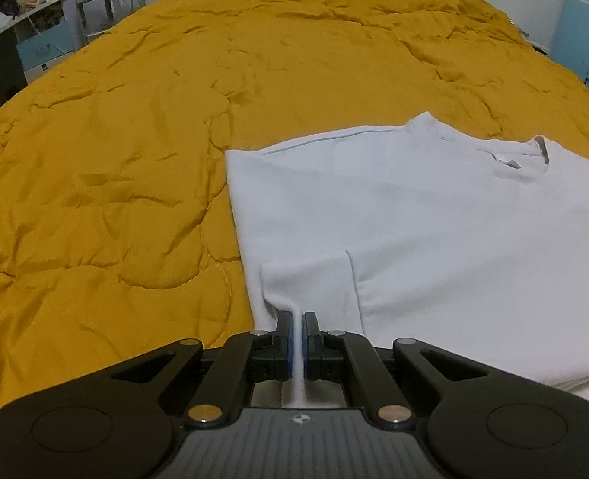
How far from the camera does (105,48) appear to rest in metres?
0.515

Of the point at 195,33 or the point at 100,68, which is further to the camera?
the point at 195,33

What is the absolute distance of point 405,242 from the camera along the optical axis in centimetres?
17.2

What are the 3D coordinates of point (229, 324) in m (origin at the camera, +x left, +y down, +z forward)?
(0.033, 0.043, 0.158)

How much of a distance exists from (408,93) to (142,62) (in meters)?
0.448

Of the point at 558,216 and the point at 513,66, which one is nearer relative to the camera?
the point at 558,216

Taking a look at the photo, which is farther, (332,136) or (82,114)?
(82,114)

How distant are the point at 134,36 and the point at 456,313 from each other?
78.9 centimetres

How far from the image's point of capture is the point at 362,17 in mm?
713

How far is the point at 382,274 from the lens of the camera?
0.516 feet

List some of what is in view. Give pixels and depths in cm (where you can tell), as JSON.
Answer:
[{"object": "mustard-yellow quilt", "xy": [105, 170], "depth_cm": 23.5}, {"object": "metal chair", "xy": [96, 1]}, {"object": "white T-shirt", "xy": [429, 222], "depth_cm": 18.5}]

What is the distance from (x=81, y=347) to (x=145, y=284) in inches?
2.14

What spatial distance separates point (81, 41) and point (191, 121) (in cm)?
154.4

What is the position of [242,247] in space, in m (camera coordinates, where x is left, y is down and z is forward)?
(0.030, 0.004, 0.182)

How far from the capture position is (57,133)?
292 mm

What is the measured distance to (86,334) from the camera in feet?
0.475

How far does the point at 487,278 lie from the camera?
0.520ft

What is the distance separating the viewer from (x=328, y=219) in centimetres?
18.5
